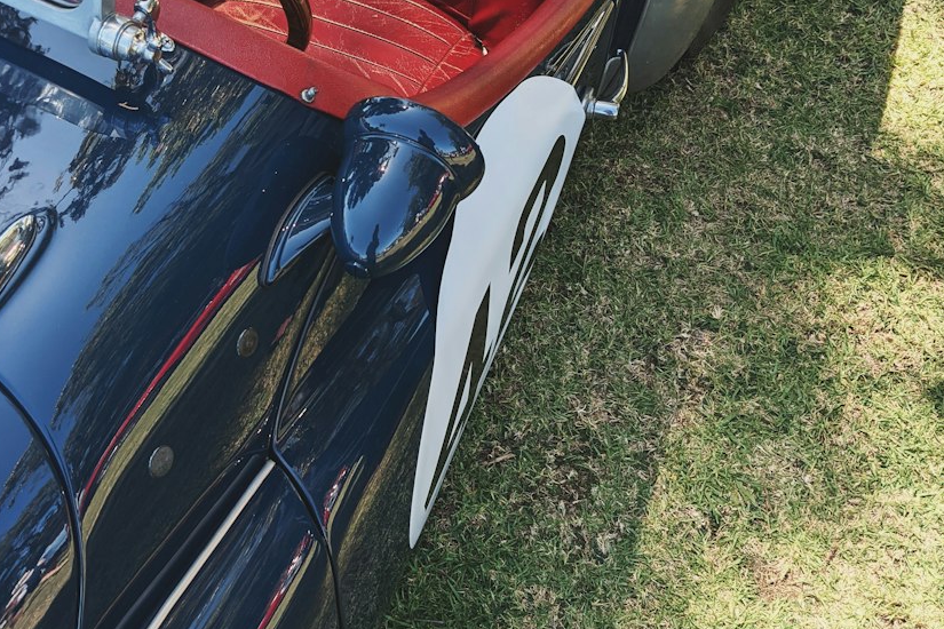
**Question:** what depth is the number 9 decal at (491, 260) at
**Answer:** I'd estimate 1.59 meters.

